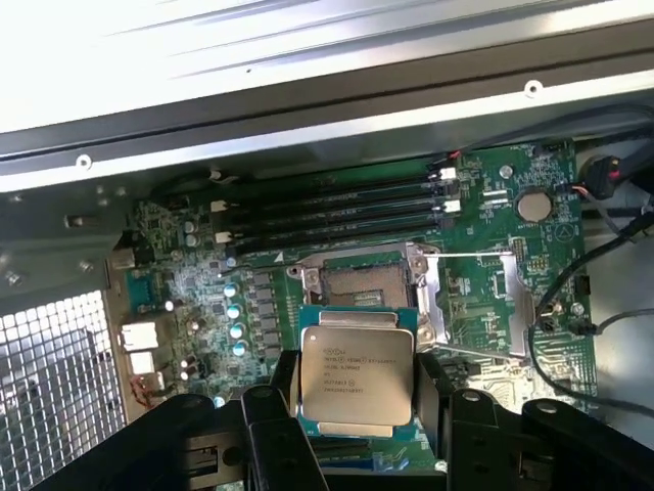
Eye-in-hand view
Question: Tell me the depth offset from the cpu at (x=356, y=375) to the empty socket at (x=361, y=275).
(A) 94.0 cm
(B) 48.4 cm
(C) 12.9 cm
(D) 25.0 cm
Answer: C

Question: So how far away from us is pixel (x=111, y=145) in this picture?
(A) 21.2 cm
(B) 7.7 cm
(C) 12.8 cm
(D) 4.7 cm
Answer: C

Question: I'm trying to figure out if pixel (x=66, y=286) or pixel (x=224, y=133) is closer to the camera. Which?
(A) pixel (x=224, y=133)
(B) pixel (x=66, y=286)
Answer: A

Question: farther from camera: pixel (x=524, y=195) than pixel (x=588, y=24)?
(A) Yes
(B) No
Answer: A

